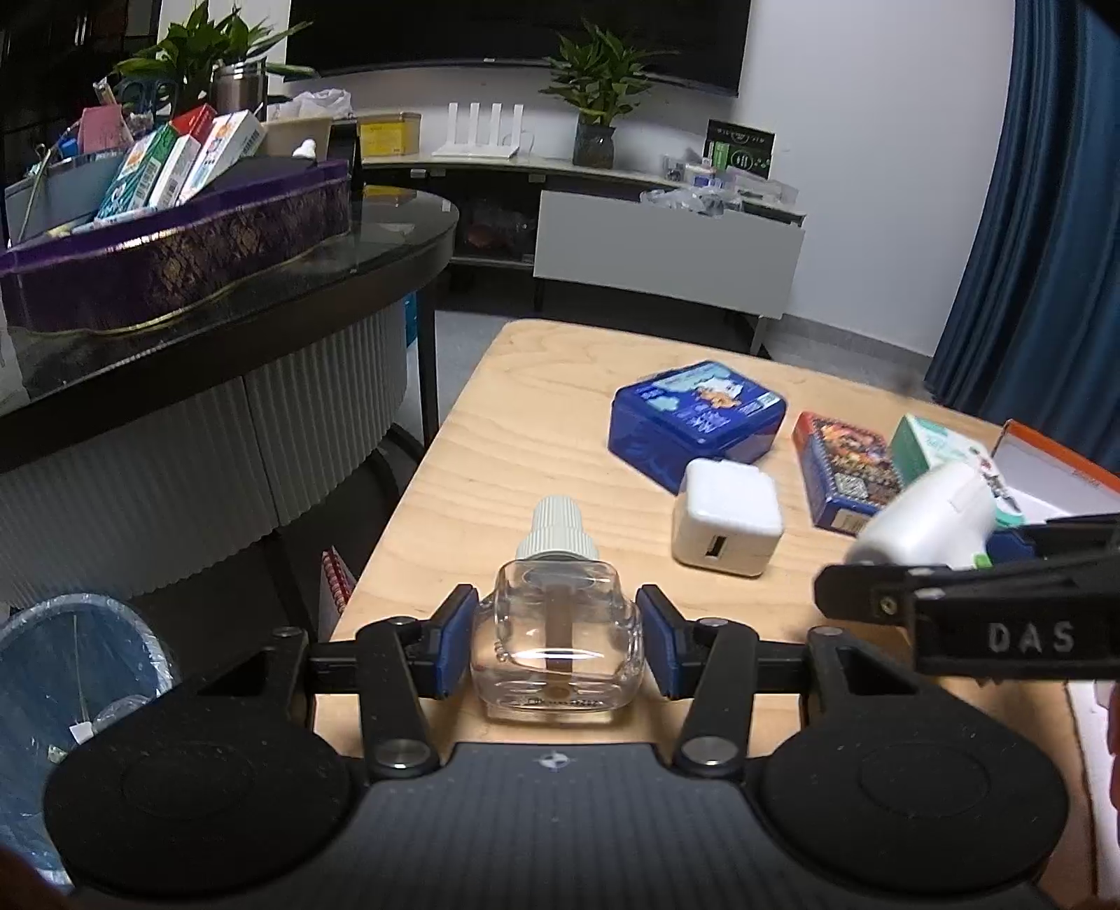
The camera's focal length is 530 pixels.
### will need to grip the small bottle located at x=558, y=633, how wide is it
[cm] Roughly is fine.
4

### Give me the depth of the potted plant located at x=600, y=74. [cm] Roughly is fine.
101

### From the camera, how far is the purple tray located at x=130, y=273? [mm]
193

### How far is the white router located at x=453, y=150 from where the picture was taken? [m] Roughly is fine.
1.26

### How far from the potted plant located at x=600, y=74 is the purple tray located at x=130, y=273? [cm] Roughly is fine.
126

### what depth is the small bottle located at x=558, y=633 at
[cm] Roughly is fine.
13

